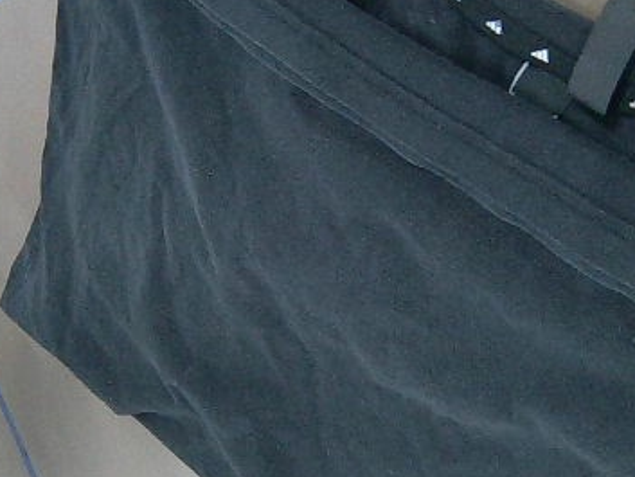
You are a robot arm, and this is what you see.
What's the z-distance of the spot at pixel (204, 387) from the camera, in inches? 18.5 in, roughly.
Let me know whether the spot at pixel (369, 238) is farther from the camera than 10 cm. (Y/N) Y
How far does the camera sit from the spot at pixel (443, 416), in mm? I'd estimate 370 mm.
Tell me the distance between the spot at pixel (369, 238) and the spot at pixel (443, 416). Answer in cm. It comes to 8.8 cm.
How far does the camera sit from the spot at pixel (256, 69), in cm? It's roughly 36.5 cm from the lens.
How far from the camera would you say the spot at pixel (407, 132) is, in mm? Around 315 mm.
